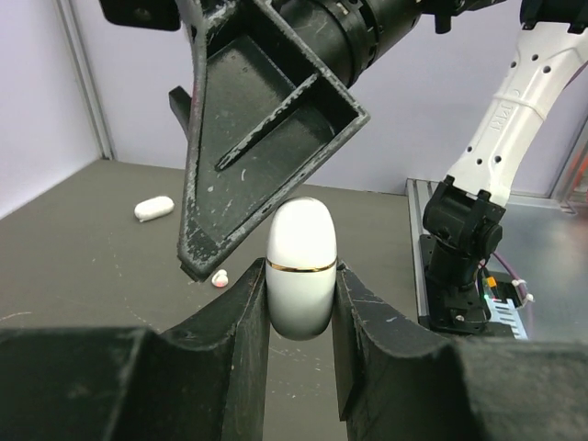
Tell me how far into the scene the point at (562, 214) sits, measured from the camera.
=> 27.0 in.
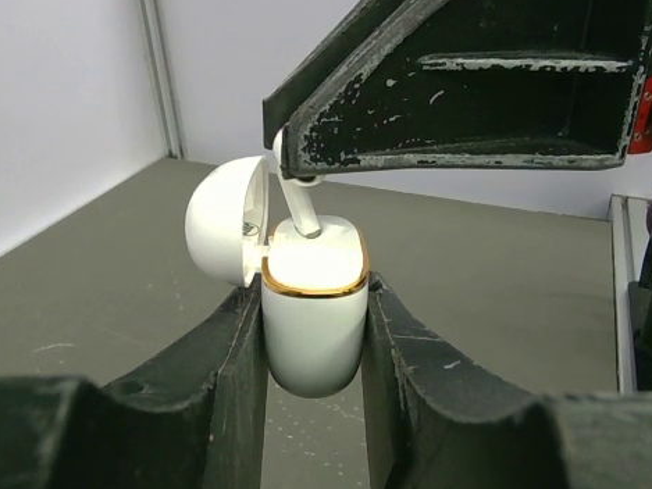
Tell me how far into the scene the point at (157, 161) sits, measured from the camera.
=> 36.5 in.
